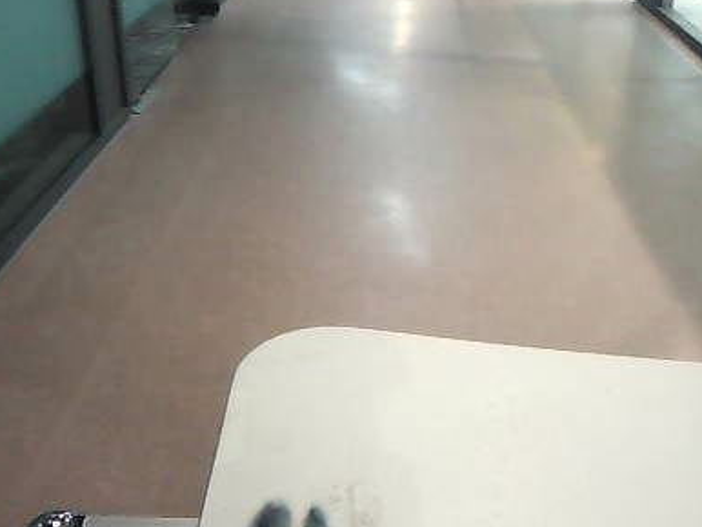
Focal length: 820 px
Prompt: depth check: the spot at pixel (361, 271) vs the floor at pixel (377, 137), which is farther
Response: The floor at pixel (377, 137).

Prompt: depth check: the spot at pixel (450, 249) vs the spot at pixel (559, 453), which is farther
Response: The spot at pixel (450, 249).

Prompt: depth check: the spot at pixel (222, 489) vs the spot at pixel (95, 68), which is farther
Response: The spot at pixel (95, 68).

